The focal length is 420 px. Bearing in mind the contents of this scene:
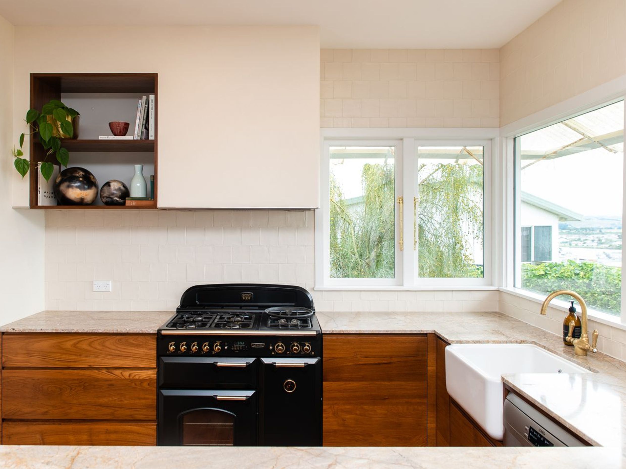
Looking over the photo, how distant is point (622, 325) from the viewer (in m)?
1.98

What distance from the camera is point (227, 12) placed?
2.46 m

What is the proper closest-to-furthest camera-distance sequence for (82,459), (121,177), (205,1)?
1. (82,459)
2. (205,1)
3. (121,177)

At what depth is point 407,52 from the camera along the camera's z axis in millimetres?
3001

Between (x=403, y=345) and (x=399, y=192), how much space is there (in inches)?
44.6

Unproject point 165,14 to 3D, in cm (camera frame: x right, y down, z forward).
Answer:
(-87, -130, 246)

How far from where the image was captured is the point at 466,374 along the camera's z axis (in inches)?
76.3

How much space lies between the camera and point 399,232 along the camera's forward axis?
3068 millimetres

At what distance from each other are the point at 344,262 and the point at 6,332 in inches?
84.7

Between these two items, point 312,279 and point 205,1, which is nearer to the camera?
point 205,1

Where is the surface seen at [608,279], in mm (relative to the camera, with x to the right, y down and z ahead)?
(1476, 223, 2139)

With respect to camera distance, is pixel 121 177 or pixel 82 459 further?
pixel 121 177

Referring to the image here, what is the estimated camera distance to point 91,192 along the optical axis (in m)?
2.69

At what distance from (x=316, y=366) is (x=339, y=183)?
134 cm

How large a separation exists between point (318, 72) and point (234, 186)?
88cm

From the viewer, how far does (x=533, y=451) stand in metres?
0.98

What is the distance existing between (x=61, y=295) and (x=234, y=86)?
1.89 m

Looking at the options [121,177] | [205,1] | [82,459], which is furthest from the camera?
[121,177]

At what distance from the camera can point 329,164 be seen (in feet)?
10.0

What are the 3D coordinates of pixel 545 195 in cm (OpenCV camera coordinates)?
(142, -24, 261)

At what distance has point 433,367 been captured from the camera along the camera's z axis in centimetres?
245

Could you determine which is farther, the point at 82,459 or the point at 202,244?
the point at 202,244

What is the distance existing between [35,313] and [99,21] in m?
1.94
